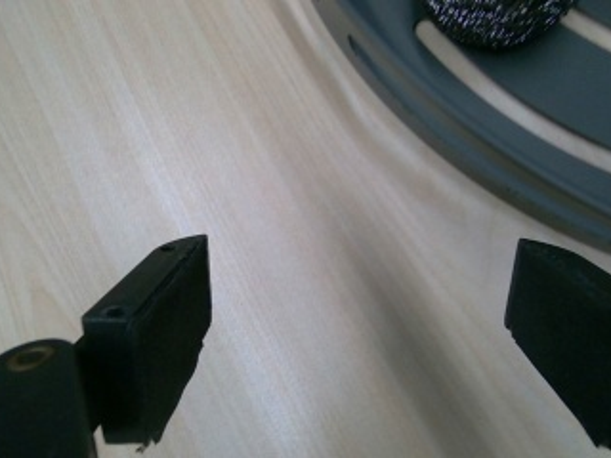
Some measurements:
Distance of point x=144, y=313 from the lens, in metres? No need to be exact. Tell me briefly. Looking through the camera, point x=144, y=313 is about 0.07 m away.
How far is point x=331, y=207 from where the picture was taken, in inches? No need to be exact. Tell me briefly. The distance between the lens and point x=331, y=207 is 6 in.
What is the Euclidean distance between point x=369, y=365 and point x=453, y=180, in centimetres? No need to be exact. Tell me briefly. A string stretched from point x=369, y=365 to point x=453, y=180 would measure 8 cm.
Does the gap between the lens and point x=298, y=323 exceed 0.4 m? nope
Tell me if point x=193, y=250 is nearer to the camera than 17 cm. yep
